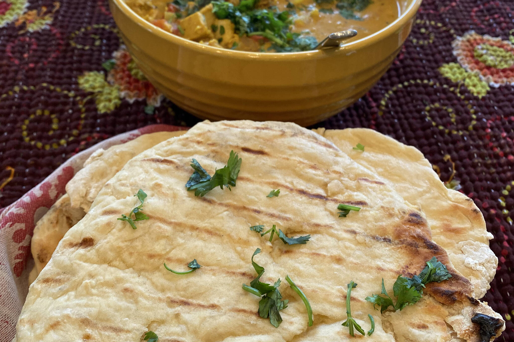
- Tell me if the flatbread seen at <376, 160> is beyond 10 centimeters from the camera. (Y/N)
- Y
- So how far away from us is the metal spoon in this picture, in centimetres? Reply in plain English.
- Seen from the camera, the metal spoon lies at a depth of 31.9 centimeters.
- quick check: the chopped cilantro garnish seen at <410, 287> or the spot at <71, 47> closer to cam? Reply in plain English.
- Between the chopped cilantro garnish seen at <410, 287> and the spot at <71, 47>, the lens is nearest to the chopped cilantro garnish seen at <410, 287>.
